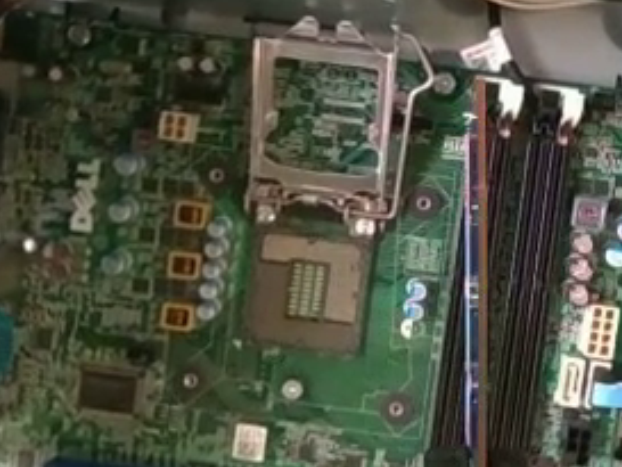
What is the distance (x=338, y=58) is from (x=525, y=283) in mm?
102

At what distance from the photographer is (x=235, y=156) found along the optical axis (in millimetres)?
329

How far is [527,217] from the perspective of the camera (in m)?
0.313

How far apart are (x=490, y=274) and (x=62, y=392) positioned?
162 millimetres

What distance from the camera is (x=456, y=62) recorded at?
0.326 m

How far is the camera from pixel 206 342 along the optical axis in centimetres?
33.6

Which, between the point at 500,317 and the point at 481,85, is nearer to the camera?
the point at 481,85

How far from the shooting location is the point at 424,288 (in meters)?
0.322

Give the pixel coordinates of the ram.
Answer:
[477, 329]

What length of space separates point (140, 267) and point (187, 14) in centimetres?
9.5

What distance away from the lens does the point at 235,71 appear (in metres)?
0.327

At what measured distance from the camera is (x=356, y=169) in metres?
0.324

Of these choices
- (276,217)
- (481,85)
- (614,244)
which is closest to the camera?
(481,85)

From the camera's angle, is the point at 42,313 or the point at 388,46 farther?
the point at 42,313

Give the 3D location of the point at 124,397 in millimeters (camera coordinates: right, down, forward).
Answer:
(-67, 59, 340)

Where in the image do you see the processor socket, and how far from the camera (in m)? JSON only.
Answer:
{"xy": [308, 290], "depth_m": 0.330}

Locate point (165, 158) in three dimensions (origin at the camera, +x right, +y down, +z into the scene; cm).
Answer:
(-5.2, -2.7, 33.2)

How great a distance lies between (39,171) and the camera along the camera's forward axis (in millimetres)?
339

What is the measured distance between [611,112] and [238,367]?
164mm
